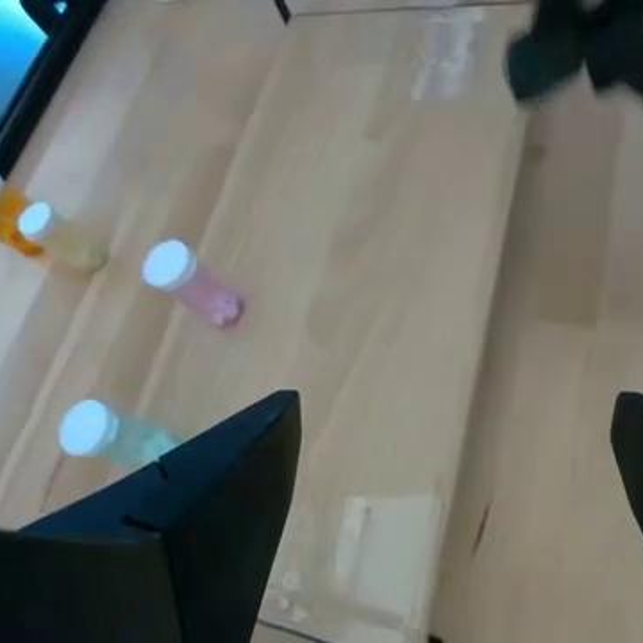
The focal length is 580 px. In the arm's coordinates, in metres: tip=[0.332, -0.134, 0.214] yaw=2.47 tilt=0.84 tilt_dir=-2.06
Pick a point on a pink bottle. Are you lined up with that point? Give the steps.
Pink bottle: at (192, 283)
Where the gripper would land, going straight down: (504, 552)
Offset right in the picture ≈ -0.148 m
Offset up in the picture ≈ 0.126 m
Picture right, in the arm's axes = (cos(yaw), sin(yaw)) = (cos(2.47), sin(2.47)) = (-0.783, 0.622)
Picture up, in the arm's axes = (-sin(yaw), cos(yaw)) = (-0.622, -0.783)
Move = offset right × picture right + offset up × picture up = -0.148 × (-0.783, 0.622) + 0.126 × (-0.622, -0.783) = (0.038, -0.191) m
Target = tip + move = (0.332, -0.134) + (0.038, -0.191) = (0.370, -0.325) m
Length of the move = √(0.038² + (-0.191)²) = 0.195 m
Lined up (within 0.02 m)? 0.195 ≥ 0.02, so no
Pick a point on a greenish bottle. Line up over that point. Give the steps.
Greenish bottle: at (113, 434)
Where the gripper would land, going straight down: (504, 552)
Offset right in the picture ≈ -0.176 m
Offset up in the picture ≈ 0.046 m
Picture right, in the arm's axes = (cos(yaw), sin(yaw)) = (cos(2.47), sin(2.47)) = (-0.783, 0.622)
Picture up, in the arm's axes = (-sin(yaw), cos(yaw)) = (-0.622, -0.783)
Move = offset right × picture right + offset up × picture up = -0.176 × (-0.783, 0.622) + 0.046 × (-0.622, -0.783) = (0.109, -0.145) m
Target = tip + move = (0.332, -0.134) + (0.109, -0.145) = (0.441, -0.279) m
Length of the move = √(0.109² + (-0.145)²) = 0.181 m
Lined up to begin with (within 0.02 m)? 0.181 ≥ 0.02, so no
